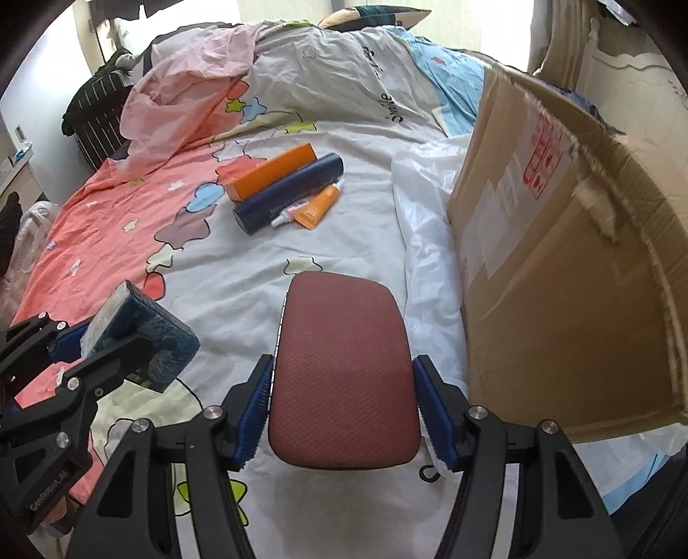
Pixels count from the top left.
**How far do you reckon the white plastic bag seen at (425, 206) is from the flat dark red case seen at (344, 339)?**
0.190 m.

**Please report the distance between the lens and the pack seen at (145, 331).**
0.101 m.

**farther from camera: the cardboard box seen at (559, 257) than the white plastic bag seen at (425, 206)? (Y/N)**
N.

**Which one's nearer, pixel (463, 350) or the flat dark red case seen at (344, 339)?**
The flat dark red case seen at (344, 339).

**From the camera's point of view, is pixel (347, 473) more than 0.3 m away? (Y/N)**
N.

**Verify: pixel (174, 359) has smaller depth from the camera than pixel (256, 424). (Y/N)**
N.

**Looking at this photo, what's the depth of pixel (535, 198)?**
0.090 m.

